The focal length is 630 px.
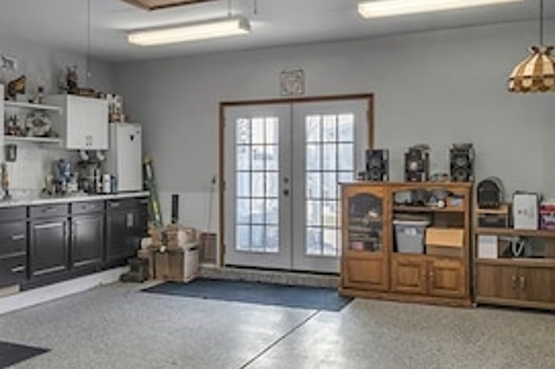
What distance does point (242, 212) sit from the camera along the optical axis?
26.2 ft

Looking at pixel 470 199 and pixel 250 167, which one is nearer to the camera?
pixel 470 199

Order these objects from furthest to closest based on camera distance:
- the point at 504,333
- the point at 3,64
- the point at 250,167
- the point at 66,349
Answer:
the point at 250,167
the point at 3,64
the point at 504,333
the point at 66,349

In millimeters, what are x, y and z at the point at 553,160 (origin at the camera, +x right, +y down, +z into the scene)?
(2699, -233, 6643)

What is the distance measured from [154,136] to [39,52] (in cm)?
193

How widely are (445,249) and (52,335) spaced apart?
3.86 meters

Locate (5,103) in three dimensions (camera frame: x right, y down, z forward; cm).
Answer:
(-283, -84, 629)

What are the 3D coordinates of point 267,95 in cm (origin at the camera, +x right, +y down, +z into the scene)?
(-15, -109, 777)

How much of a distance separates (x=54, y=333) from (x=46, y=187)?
246 cm

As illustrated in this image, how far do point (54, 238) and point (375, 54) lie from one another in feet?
13.3

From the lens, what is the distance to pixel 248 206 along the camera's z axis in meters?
7.95

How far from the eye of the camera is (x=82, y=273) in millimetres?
6900

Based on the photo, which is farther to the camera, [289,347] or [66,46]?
[66,46]

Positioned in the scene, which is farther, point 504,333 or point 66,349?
point 504,333

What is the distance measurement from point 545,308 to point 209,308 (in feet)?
10.3

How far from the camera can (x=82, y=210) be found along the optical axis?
22.6 feet

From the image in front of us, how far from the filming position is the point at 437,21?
6547 millimetres

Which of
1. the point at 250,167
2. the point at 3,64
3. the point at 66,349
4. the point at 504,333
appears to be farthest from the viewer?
the point at 250,167

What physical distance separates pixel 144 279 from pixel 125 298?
99 centimetres

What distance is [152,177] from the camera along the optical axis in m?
8.41

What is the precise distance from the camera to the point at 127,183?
7.94m

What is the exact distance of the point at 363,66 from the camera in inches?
288

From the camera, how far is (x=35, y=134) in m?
6.81
